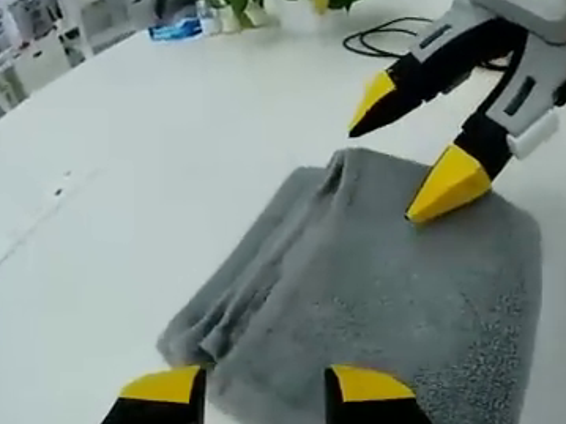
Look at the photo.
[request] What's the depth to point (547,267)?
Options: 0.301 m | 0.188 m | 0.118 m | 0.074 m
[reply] 0.188 m
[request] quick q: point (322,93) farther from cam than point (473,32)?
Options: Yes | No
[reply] Yes
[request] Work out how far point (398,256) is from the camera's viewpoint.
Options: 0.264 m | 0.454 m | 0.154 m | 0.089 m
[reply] 0.154 m
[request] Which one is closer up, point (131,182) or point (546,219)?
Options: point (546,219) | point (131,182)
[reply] point (546,219)
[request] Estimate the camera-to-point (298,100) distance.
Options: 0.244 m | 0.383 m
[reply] 0.383 m
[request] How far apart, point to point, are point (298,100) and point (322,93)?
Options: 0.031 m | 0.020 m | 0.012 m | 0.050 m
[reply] 0.031 m
